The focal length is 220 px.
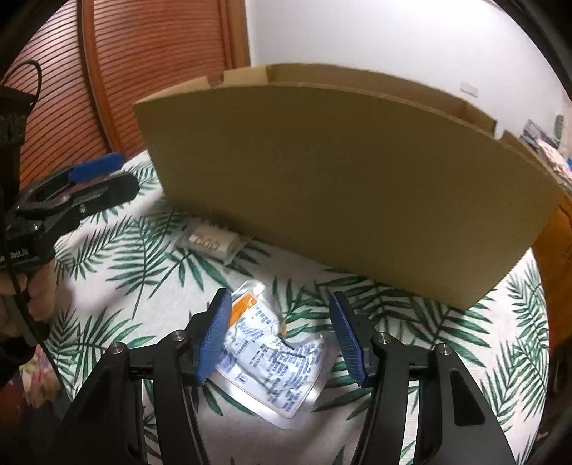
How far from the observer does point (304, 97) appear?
80 millimetres

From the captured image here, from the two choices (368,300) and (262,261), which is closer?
(368,300)

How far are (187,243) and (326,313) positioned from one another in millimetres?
126

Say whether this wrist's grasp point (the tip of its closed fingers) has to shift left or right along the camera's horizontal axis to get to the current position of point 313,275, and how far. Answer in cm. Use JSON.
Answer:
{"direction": "right", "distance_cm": 2.3}

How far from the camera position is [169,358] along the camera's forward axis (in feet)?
0.205

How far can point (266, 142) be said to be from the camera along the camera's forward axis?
108 millimetres

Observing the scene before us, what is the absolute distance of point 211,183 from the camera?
15.7cm

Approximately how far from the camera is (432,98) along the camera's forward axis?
19.3 cm

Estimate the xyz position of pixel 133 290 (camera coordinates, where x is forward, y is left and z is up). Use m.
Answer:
(0.153, 0.124, -0.045)

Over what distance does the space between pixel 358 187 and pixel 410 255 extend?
0.181 ft

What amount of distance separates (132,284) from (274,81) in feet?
1.105

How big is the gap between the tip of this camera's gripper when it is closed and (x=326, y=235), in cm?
4.9

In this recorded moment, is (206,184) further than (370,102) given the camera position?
Yes

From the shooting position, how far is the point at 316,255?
16.2 centimetres

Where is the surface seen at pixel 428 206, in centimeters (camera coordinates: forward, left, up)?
(8.9, -7.2, 1.5)

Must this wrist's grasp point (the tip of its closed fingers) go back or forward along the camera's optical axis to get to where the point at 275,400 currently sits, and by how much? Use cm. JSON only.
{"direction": "back", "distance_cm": 3.2}

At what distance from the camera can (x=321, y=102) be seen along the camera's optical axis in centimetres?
7.9

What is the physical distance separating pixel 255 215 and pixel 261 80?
25.0 centimetres

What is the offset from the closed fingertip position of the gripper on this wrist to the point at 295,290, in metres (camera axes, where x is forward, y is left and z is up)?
(0.023, -0.010, 0.000)

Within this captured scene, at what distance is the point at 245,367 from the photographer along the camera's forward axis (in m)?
0.107

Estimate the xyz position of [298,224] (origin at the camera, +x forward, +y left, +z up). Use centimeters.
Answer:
(14.6, -1.2, 0.9)

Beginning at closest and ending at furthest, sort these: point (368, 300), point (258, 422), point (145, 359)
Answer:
1. point (145, 359)
2. point (258, 422)
3. point (368, 300)

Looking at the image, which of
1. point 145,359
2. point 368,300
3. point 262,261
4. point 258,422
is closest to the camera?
point 145,359

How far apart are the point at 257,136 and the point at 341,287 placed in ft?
0.373

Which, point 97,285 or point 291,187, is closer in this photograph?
point 291,187

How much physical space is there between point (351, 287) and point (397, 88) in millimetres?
262

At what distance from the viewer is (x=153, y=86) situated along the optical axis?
0.586 metres
